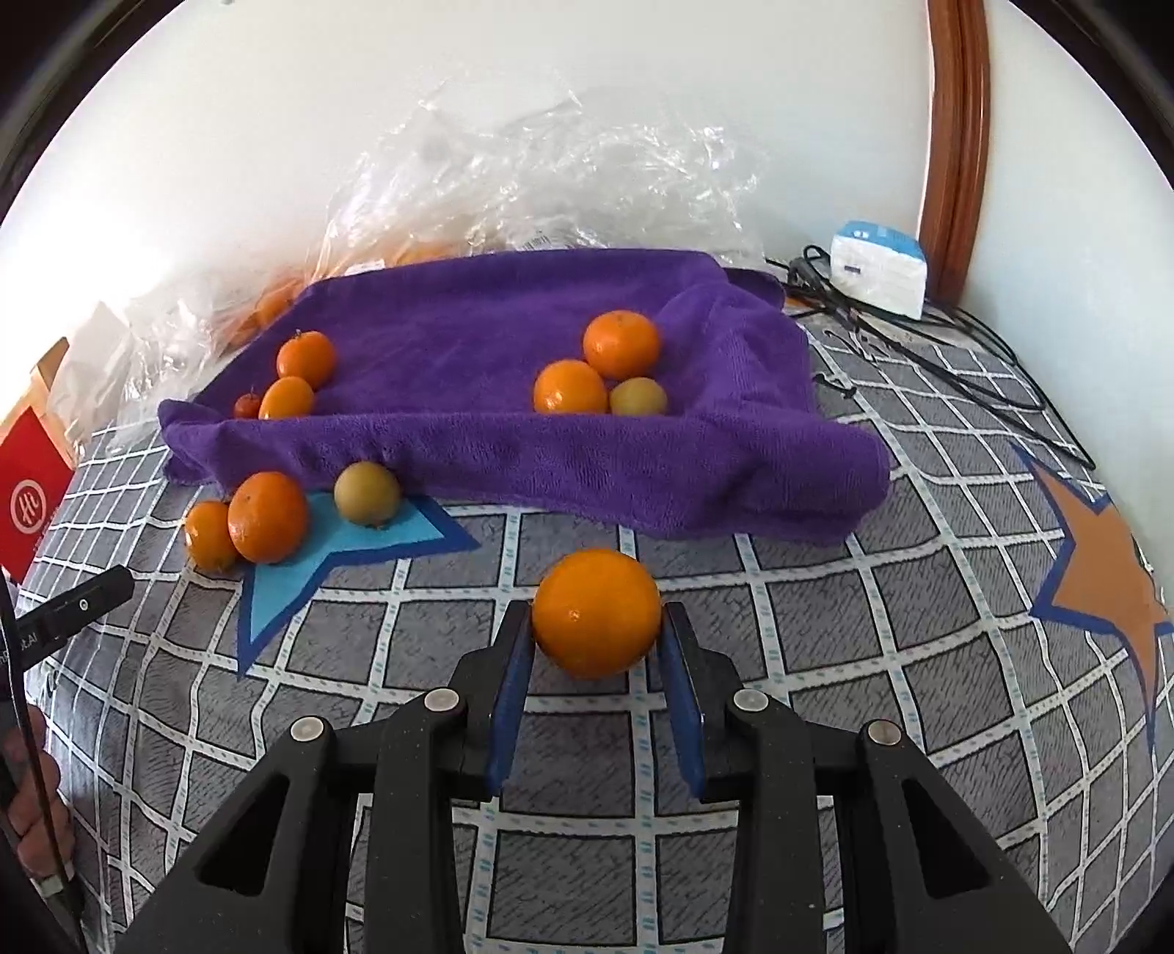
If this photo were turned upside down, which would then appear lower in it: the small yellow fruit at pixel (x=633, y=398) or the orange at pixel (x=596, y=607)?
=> the small yellow fruit
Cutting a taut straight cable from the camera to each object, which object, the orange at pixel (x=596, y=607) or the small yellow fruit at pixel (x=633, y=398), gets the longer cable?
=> the small yellow fruit
